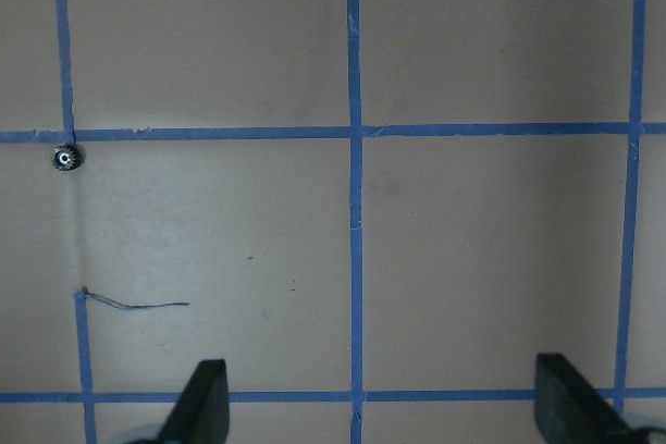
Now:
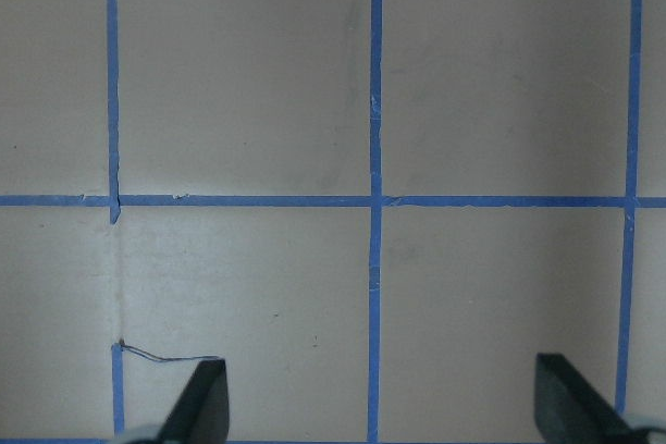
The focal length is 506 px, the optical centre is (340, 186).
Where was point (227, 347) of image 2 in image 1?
[199, 293]
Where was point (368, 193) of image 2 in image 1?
[347, 123]
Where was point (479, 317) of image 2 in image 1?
[469, 256]
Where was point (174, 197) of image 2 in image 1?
[135, 131]
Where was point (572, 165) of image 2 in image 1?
[571, 88]
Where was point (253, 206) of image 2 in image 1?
[221, 139]
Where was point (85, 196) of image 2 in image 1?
[37, 132]
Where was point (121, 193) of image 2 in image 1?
[77, 127]
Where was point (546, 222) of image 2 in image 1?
[542, 152]
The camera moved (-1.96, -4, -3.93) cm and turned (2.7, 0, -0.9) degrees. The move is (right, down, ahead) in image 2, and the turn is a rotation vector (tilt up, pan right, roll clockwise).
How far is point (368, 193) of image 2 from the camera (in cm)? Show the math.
In image 1: (347, 123)
Lens distortion: small
Without the rotation = (347, 123) rotated by (-2.7, 0, 0.9) degrees = (348, 147)
Disparity in y = 147 - 193 = -46 px
Pixels from centre = 147 - 186 = -39 px
Depth = (focal length * move down - pixels from centre * move ahead) / disparity = (506 * (-4) - (-39) * (-3.93)) / (-46) = (-2024 - 153.27) / (-46) = -2177.27 / (-46) = 47.3 cm
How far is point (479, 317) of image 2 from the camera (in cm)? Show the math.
In image 1: (469, 256)
Lens distortion: small
Without the rotation = (469, 256) rotated by (-2.7, 0, 0.9) degrees = (469, 283)
Disparity in y = 283 - 317 = -34 px
Pixels from centre = 283 - 186 = 97 px
Depth = (focal length * move down - pixels from centre * move ahead) / disparity = (506 * (-4) - 97 * (-3.93)) / (-34) = (-2024 - (-381.21)) / (-34) = -1642.79 / (-34) = 48.3 cm
